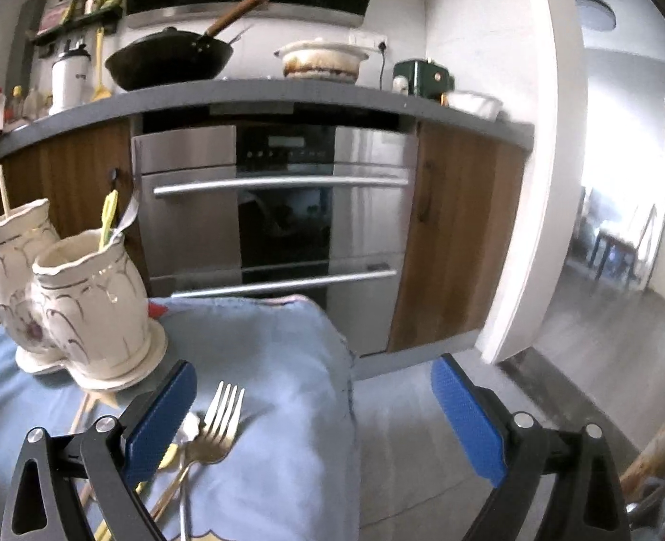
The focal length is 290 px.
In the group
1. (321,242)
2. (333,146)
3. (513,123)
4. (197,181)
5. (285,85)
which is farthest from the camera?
(513,123)

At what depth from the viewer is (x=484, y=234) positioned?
31.07 inches

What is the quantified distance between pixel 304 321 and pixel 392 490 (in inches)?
22.70

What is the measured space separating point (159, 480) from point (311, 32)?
1.292 meters

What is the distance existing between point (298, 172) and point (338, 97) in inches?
6.62

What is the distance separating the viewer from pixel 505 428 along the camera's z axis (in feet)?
0.206

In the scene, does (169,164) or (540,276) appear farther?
(540,276)

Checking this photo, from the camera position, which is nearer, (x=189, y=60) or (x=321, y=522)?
(x=321, y=522)

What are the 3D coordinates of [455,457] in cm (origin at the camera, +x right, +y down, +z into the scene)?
(34.2, 50.0, 62.8)

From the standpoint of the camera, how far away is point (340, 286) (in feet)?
2.253

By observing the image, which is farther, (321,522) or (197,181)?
(197,181)

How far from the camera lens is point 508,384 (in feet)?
2.824

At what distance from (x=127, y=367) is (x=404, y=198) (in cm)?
61.9

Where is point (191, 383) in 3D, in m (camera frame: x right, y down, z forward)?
(-0.056, 0.045, 0.100)

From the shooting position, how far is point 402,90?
885 mm

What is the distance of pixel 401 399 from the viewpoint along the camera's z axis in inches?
32.45

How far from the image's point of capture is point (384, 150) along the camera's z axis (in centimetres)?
58.3

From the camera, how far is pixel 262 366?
22.7cm

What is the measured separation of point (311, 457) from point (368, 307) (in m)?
0.597

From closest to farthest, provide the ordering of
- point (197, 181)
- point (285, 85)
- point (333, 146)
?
point (285, 85), point (197, 181), point (333, 146)

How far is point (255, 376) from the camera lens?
21.6 cm

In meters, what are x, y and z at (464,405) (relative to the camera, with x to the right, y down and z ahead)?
(0.044, 0.044, 0.082)

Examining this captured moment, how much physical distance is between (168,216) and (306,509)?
1.734 ft
